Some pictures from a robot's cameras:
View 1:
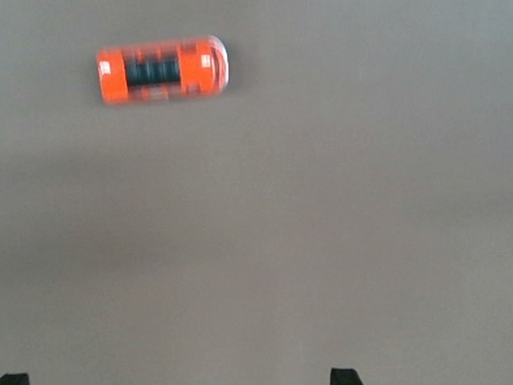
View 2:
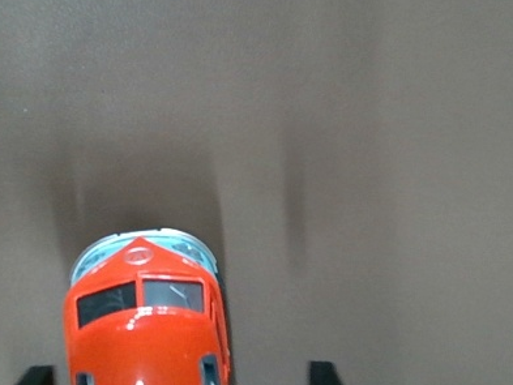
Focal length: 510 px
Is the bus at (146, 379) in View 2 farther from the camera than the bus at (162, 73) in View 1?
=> no
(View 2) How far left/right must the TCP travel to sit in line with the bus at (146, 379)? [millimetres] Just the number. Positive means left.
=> +8
